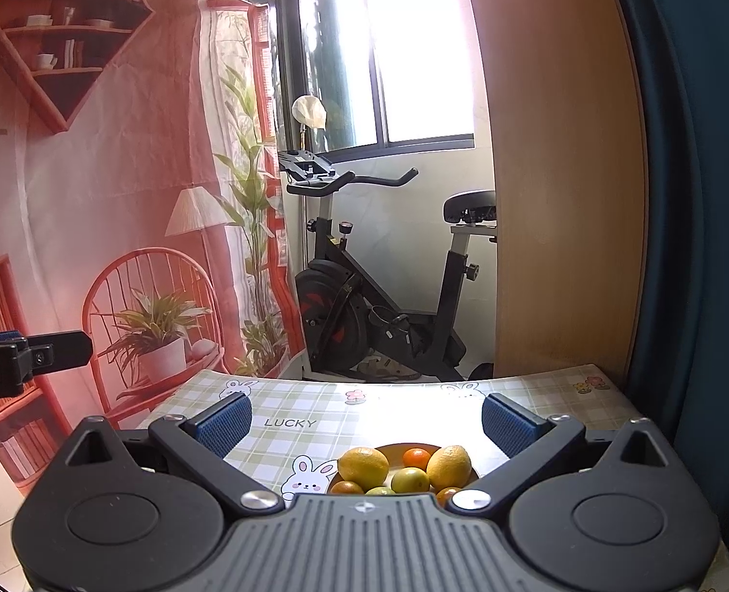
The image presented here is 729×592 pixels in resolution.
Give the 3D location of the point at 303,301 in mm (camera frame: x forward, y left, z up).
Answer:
(1537, 260, -23)

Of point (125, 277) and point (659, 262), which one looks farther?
point (125, 277)

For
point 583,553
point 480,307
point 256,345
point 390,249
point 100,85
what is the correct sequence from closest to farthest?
point 583,553 → point 100,85 → point 256,345 → point 480,307 → point 390,249

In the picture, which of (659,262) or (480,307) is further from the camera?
(480,307)

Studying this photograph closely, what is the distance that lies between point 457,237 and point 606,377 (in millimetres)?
623

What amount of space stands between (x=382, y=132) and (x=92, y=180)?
126.4 centimetres

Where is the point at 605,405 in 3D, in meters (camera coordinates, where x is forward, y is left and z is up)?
(0.492, -0.407, -0.181)

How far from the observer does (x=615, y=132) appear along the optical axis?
1.560 feet

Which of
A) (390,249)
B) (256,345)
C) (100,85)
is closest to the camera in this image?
(100,85)

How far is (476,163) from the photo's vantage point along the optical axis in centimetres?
122.2

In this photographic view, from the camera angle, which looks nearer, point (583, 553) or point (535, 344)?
point (583, 553)

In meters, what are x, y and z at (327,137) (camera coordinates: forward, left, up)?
(1.751, 0.191, 0.826)

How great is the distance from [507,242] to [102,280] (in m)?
0.865

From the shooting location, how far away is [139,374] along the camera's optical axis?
73.5 centimetres

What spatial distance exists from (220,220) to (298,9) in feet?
5.060

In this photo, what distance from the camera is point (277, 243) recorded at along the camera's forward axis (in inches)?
51.76

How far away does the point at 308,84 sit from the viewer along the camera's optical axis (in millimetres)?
1696

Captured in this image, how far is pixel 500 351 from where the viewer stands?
2.461 ft

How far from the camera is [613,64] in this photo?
427mm

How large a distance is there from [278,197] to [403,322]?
64.7 cm

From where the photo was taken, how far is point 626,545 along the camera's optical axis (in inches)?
1.36

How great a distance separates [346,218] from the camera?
163.9cm

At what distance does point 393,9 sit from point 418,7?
125mm
